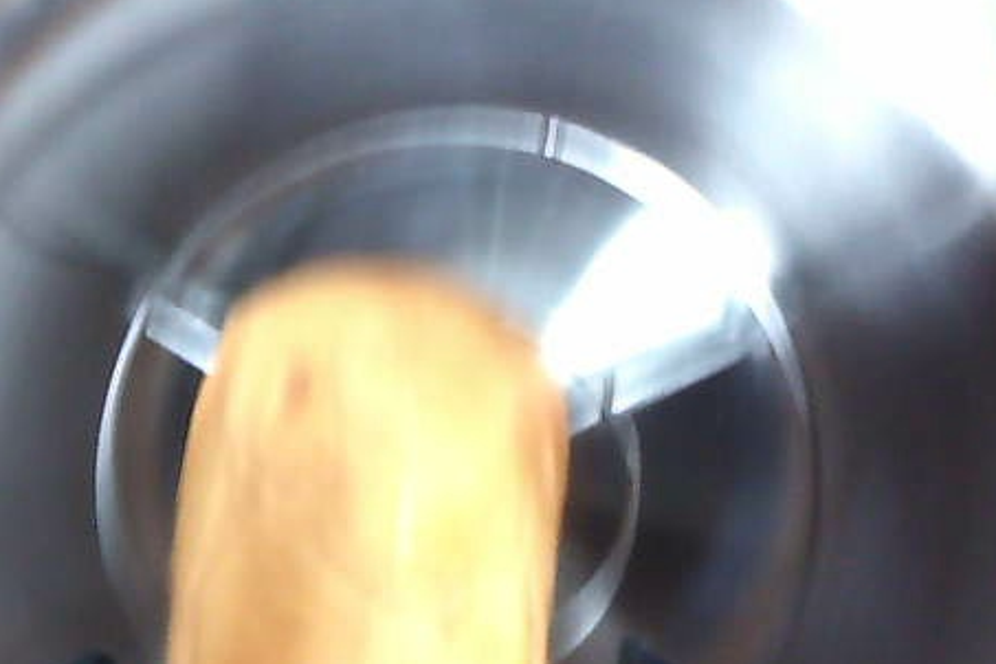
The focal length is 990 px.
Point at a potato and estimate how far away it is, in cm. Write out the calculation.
Position in the image: (370, 625)
Edges: (170, 609), (549, 641)
Size in the image = sqrt((549 - 170)^2 + (641 - 609)^2) = 380 px
Actual size ≈ 4.3 cm
Depth = focal length * actual size / size in the image = 990 * 4.3 / 380 = 11.2 cm
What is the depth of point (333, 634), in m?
0.11
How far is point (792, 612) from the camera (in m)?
0.18
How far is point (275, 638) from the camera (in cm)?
10.7
